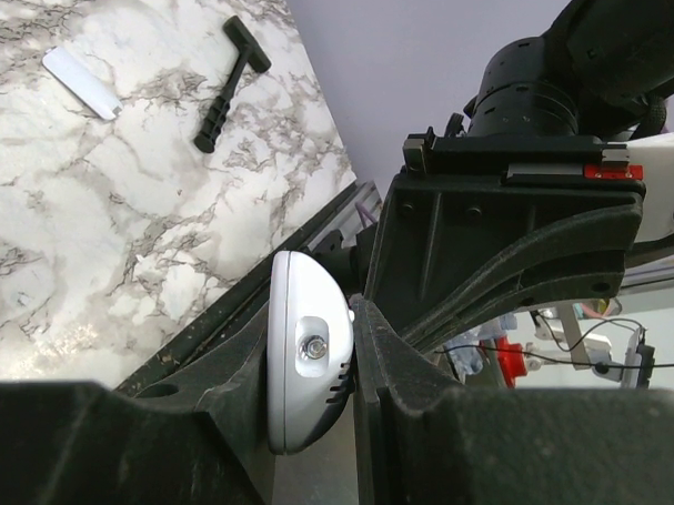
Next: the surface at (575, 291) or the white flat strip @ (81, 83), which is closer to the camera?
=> The surface at (575, 291) is the nearer one.
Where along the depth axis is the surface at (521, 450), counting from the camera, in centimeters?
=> Looks like 3 cm.
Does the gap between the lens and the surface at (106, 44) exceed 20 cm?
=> Yes.
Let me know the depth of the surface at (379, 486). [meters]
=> 0.06 m.
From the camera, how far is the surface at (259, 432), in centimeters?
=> It's roughly 9 cm from the lens.
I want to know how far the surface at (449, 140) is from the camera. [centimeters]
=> Close to 19 cm.
